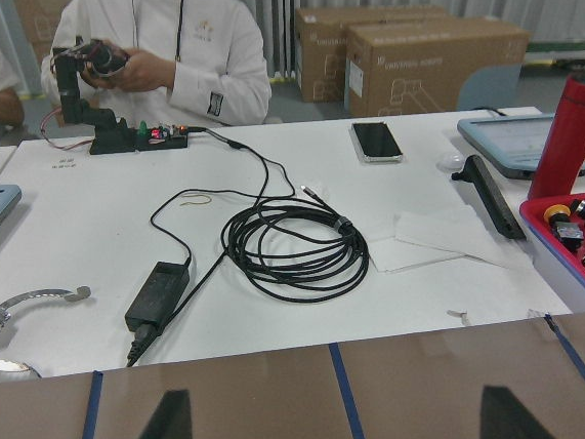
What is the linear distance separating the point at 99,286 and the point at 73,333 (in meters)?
0.09

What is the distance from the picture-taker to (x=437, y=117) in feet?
3.64

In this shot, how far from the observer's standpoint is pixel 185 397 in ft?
0.47

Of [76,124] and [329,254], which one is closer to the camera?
[329,254]

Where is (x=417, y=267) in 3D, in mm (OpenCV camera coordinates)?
(184, 70, 700)

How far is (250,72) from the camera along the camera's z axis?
1304mm

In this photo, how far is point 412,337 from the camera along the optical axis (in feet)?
1.65

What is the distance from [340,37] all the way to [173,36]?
5.659 feet

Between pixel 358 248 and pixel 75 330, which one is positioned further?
pixel 358 248

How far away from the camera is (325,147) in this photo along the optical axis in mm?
998

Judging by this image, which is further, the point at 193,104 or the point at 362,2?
the point at 362,2

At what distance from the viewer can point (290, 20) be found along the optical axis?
9.992 feet

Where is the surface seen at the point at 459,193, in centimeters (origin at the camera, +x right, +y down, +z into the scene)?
(30.0, -4.7, 85.3)

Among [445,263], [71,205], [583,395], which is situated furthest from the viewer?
[71,205]

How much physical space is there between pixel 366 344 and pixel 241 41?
1027mm

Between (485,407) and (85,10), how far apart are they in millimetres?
1381

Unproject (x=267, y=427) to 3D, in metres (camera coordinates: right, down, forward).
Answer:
(-0.022, 0.186, 0.425)

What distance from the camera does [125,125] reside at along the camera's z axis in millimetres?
999

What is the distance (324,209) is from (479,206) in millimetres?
269

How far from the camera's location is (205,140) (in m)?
1.03

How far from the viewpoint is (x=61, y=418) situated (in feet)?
1.42

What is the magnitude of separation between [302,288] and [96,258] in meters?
0.32

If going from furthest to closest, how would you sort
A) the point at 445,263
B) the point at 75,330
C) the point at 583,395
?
the point at 445,263 → the point at 75,330 → the point at 583,395
